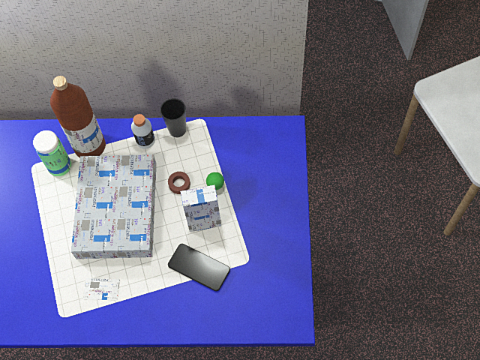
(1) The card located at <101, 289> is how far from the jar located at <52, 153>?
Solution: 0.36 m
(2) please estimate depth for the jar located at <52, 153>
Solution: 1.77 m
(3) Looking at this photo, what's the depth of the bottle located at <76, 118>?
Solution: 1.72 m
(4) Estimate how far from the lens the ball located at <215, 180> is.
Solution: 1.81 m
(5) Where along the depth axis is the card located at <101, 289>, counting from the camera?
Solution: 1.74 m
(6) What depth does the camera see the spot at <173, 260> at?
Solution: 1.76 m
